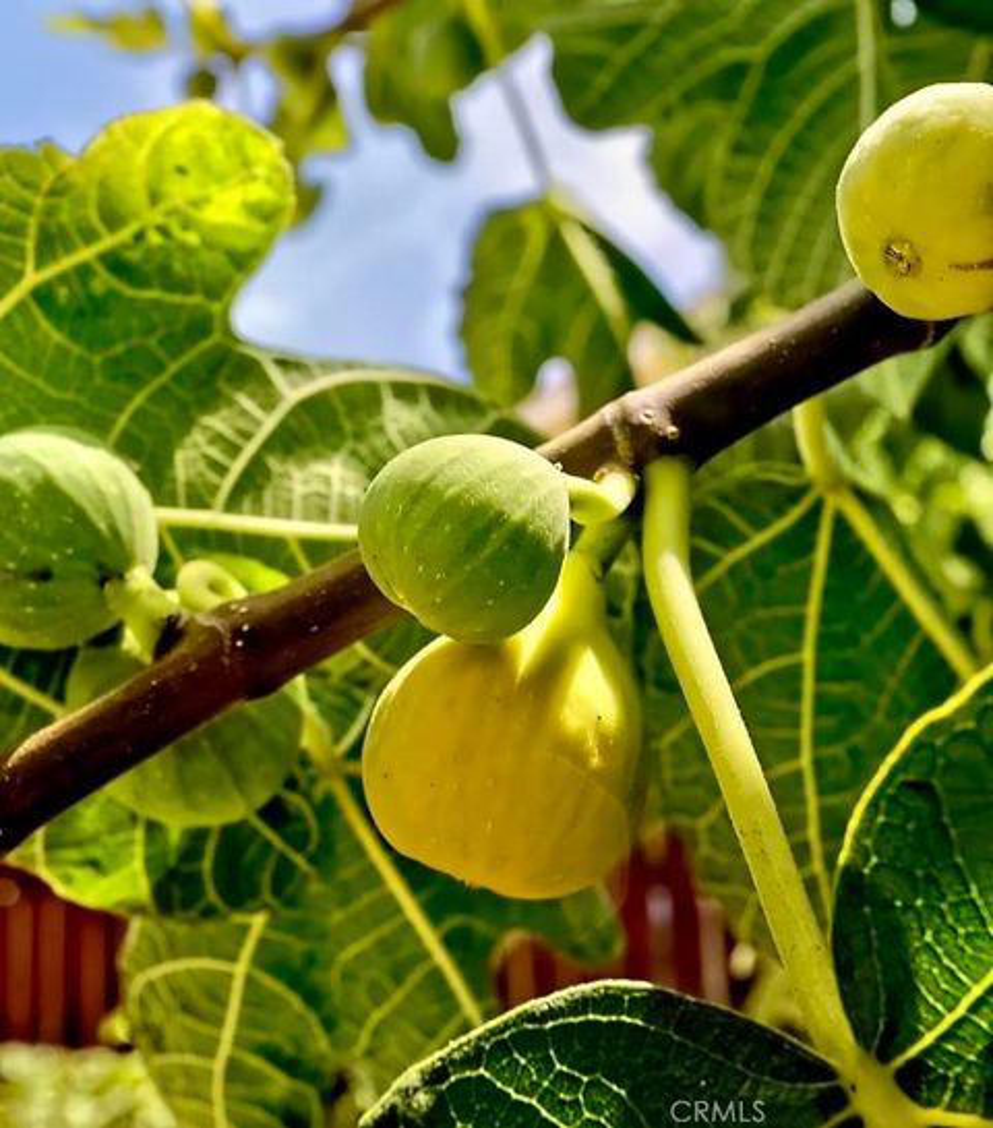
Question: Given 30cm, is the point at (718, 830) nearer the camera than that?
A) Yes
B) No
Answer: B

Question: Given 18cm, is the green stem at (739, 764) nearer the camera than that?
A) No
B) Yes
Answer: A

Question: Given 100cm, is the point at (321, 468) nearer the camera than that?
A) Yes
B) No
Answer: A

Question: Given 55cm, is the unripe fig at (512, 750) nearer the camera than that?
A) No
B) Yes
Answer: B

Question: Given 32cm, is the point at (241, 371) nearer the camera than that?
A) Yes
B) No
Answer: B

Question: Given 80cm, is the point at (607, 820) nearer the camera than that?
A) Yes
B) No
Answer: A

